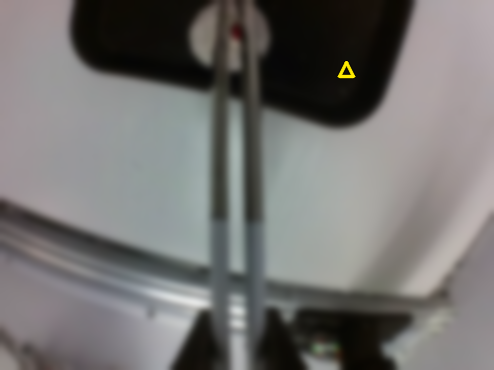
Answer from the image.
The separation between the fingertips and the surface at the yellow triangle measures 7 in.
